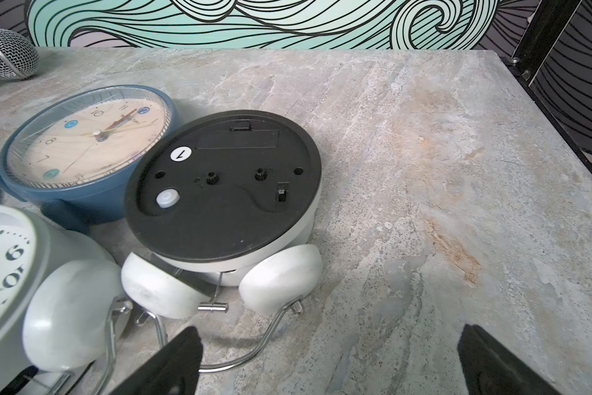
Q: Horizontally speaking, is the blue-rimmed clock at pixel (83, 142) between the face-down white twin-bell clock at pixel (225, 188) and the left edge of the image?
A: yes
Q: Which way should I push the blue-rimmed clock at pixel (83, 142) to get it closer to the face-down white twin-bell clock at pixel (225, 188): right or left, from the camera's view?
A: right
